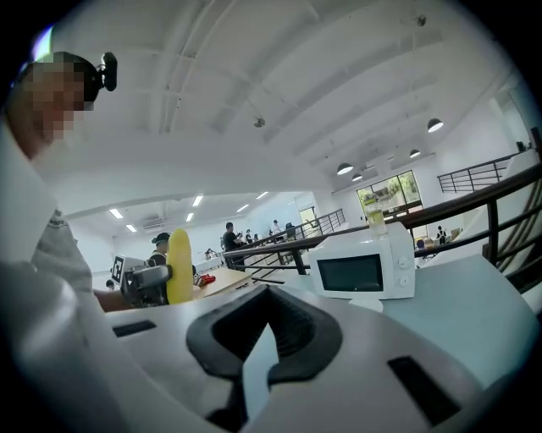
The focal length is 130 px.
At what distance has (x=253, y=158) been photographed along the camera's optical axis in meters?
3.117

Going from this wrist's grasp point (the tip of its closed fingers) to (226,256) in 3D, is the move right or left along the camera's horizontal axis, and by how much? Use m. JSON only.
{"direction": "left", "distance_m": 0.743}

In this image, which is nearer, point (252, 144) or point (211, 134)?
point (211, 134)

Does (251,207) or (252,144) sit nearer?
(252,144)

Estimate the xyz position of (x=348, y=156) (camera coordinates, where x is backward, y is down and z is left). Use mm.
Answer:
(-4951, -2926, -3508)

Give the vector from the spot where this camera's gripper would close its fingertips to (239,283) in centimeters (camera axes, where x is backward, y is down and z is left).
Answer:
(-119.4, 64.4, 34.3)

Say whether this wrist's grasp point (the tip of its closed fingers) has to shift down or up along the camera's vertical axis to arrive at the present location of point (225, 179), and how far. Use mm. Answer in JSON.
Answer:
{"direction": "up", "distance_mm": 895}

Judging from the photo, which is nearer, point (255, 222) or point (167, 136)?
point (167, 136)

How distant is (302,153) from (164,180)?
4306 millimetres

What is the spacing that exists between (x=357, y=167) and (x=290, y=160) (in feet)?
12.787

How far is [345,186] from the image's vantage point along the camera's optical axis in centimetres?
615.8

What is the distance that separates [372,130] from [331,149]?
1725mm

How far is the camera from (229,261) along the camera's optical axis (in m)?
2.025

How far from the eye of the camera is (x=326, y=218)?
18.363 ft

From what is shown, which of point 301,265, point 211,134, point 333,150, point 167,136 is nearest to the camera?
point 301,265

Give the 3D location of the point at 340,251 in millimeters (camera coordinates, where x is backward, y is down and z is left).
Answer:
(-471, 126, -276)

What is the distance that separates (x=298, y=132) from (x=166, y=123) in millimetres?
3379

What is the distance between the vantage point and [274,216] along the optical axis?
243.31 inches

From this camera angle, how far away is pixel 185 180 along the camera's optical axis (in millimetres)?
1944

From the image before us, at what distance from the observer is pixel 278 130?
3.058 metres

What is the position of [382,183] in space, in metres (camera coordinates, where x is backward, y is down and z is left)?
(-5.414, -1.983, -5.902)

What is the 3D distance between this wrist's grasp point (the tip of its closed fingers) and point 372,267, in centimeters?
48.3

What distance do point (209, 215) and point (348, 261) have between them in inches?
247.28

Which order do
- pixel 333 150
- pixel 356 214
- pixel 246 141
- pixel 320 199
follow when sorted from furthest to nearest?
pixel 356 214 → pixel 320 199 → pixel 333 150 → pixel 246 141

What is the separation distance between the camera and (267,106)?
2279mm

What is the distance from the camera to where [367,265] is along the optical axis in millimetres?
395

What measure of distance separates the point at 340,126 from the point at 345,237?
164.52 inches
